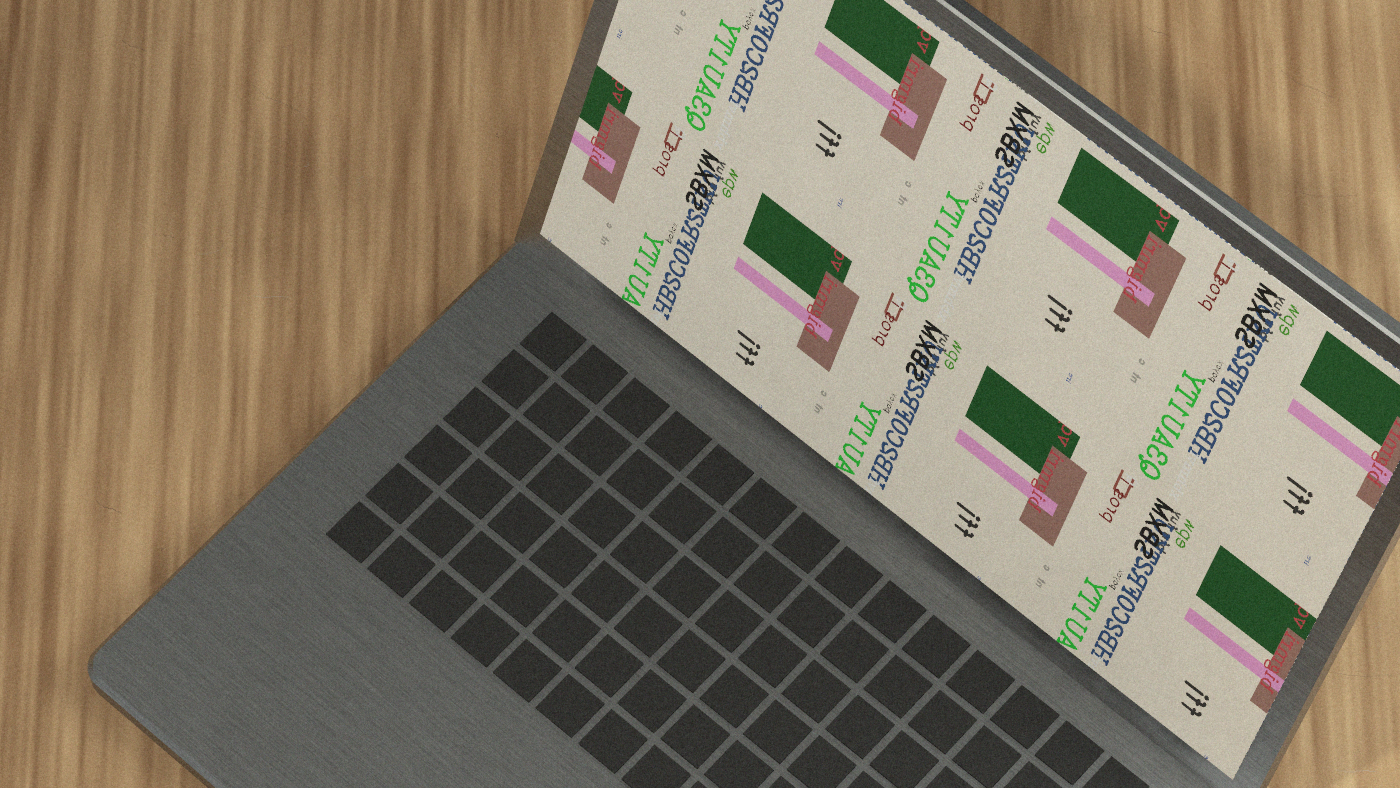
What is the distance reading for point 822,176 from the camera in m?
1.594

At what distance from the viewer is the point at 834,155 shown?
5.207 feet

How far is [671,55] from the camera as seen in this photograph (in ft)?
5.295

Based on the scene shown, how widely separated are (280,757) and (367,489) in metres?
0.100

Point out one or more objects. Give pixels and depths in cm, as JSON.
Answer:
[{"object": "laptop", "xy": [812, 454], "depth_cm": 165.3}]

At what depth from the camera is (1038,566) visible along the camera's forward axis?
160.9 centimetres

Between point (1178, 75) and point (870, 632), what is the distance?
0.803ft

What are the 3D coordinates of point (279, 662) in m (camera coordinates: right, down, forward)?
(-0.138, 0.088, 1.630)

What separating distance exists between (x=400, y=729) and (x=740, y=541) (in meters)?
0.129

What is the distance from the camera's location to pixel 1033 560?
1.609 meters

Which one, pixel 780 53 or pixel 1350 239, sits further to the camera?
pixel 1350 239

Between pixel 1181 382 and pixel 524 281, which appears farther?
pixel 524 281

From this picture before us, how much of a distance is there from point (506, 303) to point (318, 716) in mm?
163

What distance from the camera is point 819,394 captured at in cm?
163.8

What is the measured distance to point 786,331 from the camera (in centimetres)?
163.5

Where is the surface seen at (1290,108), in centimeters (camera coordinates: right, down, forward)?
(20.6, -10.0, 173.0)

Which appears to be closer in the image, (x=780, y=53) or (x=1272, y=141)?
(x=780, y=53)

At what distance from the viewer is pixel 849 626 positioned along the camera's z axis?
5.349 feet
